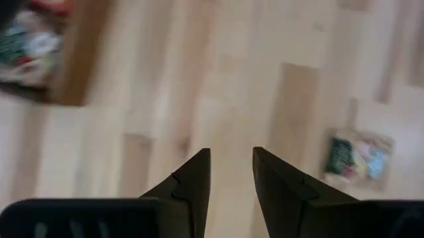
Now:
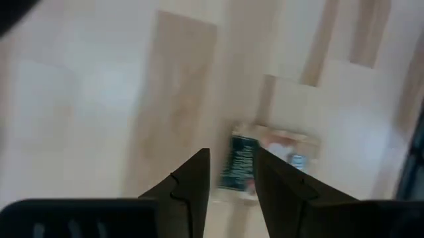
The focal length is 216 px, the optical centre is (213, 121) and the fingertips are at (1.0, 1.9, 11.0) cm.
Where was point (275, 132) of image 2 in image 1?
[362, 136]
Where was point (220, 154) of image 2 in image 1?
[325, 151]
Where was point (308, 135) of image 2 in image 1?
[385, 137]
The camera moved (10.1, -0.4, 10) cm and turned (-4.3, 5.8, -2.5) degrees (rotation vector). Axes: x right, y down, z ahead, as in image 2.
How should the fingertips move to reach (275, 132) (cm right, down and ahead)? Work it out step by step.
In image 1: (362, 136)
Lens distortion: small
With the camera's turn undone = (362, 136) rotated by (4.3, -5.8, 2.5) degrees = (331, 125)
Disparity in x = 331 - 275 = 56 px
Pixels from centre = 331 - 213 = 118 px
Depth = (focal length * move right - pixels from centre * move ahead) / disparity = (216 * 10.1 - 118 * 10) / 56 = (2181.6 - 1180) / 56 = 1001.6 / 56 = 17.9 cm
Right of the camera = (x - centre x) * depth / focal length = (275 - 213) * 17.9 / 216 = 5.1 cm
Down from the camera = (y - centre y) * depth / focal length = (132 - 121) * 17.9 / 216 = 0.9 cm
Offset = (right, down, depth) - fingertips = (5.1, 0.9, 17.9) - (1.0, 1.9, 11.0) = (4.1, -1.0, 6.9) cm
Is that point where the fingertips would close? no
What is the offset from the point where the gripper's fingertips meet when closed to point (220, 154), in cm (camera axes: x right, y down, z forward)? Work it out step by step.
In image 1: (325, 151)
Lens distortion: small
With the camera's turn undone = (325, 151) rotated by (4.3, -5.8, 2.5) degrees = (297, 138)
Disparity in x = 297 - 220 = 77 px
Pixels from centre = 297 - 213 = 84 px
Depth = (focal length * move right - pixels from centre * move ahead) / disparity = (216 * 10.1 - 84 * 10) / 77 = (2181.6 - 840) / 77 = 1341.6 / 77 = 17.4 cm
Right of the camera = (x - centre x) * depth / focal length = (220 - 213) * 17.4 / 216 = 0.6 cm
Down from the camera = (y - centre y) * depth / focal length = (154 - 121) * 17.4 / 216 = 2.7 cm
Offset = (right, down, depth) - fingertips = (0.6, 2.7, 17.4) - (1.0, 1.9, 11.0) = (-0.4, 0.8, 6.4) cm
Is that point where the fingertips would close? no
